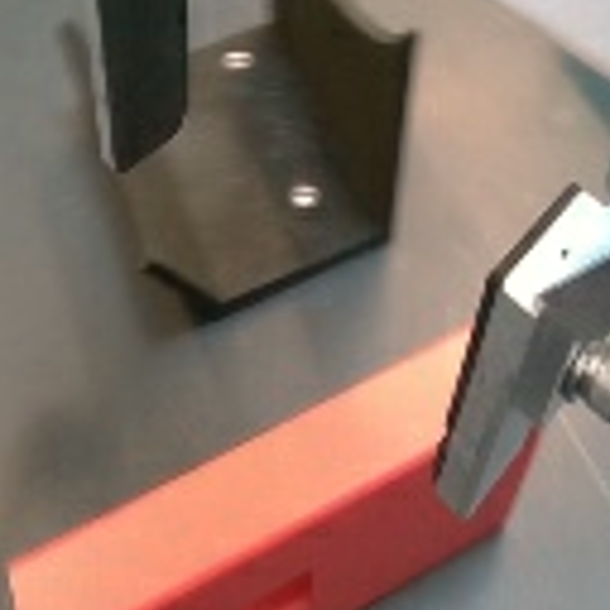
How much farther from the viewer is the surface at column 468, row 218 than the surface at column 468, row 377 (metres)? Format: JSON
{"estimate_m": 0.209}
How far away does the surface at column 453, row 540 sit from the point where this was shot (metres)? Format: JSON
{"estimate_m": 0.242}
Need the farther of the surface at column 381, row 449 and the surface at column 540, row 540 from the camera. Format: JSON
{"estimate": "surface at column 540, row 540"}
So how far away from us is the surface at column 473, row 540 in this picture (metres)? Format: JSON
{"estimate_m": 0.252}
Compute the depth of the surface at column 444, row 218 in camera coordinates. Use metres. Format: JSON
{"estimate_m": 0.331}
